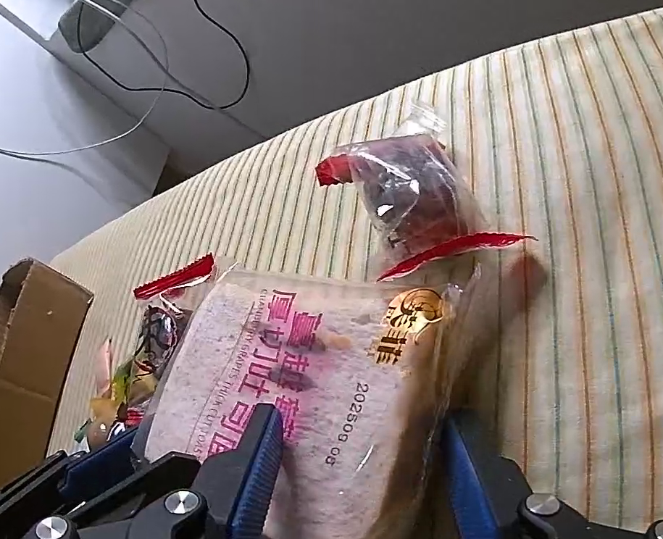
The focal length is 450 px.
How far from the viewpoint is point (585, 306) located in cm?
12.4

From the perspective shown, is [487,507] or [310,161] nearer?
[487,507]

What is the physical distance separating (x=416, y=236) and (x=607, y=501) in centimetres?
9.9

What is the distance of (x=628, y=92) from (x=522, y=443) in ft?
0.48

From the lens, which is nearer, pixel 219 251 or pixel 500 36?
pixel 219 251

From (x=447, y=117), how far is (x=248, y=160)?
5.58 inches

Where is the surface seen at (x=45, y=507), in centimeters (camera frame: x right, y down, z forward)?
(-12.4, 9.7, 14.1)

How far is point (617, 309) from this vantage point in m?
0.12

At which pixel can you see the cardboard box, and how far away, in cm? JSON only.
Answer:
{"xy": [19, 368], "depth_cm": 28.4}

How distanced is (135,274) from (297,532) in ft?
0.86

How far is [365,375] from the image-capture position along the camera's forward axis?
120 mm

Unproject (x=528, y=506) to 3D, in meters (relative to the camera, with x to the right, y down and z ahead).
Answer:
(0.037, 0.044, 0.069)

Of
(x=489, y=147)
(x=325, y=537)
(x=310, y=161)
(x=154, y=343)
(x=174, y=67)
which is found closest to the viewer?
(x=325, y=537)

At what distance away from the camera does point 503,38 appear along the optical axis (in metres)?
0.50

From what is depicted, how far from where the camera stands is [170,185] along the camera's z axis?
2.604 feet

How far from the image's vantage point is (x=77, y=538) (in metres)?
0.06

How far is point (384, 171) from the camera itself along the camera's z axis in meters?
0.15

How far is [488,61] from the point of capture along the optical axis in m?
0.20
